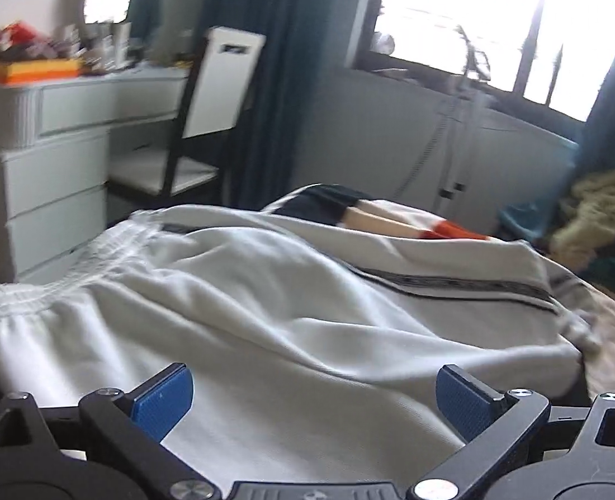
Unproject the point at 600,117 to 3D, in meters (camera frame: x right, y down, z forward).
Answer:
(1.159, -0.548, 1.306)

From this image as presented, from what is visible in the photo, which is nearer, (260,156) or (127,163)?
(127,163)

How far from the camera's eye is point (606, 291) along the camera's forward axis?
1096 mm

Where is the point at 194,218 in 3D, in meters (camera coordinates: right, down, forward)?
(-0.145, -0.041, 0.524)

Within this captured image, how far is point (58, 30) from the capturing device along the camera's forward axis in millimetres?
1175

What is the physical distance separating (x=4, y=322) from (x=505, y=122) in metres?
1.807

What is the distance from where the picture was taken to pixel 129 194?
1.356 metres

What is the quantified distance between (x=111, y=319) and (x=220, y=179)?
1.400 meters

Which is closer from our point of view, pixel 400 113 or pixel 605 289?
pixel 605 289

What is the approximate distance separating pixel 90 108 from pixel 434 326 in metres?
1.089

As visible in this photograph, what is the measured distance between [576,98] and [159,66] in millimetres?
1794

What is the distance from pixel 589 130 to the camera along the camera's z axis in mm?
1348

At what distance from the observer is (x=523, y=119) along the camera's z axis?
161.4cm

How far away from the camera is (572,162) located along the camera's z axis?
55.96 inches

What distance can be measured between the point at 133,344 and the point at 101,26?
1479 mm

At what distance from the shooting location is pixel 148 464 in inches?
2.61

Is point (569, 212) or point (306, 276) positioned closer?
point (306, 276)

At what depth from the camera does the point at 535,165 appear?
156.5cm

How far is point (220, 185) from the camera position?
1.687 metres

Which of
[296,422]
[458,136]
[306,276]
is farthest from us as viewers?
[458,136]

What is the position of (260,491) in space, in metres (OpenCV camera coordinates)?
(-0.008, 0.039, 0.059)

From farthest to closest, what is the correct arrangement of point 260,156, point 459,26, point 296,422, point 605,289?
point 260,156 > point 459,26 > point 605,289 > point 296,422

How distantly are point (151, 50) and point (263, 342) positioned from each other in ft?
5.704
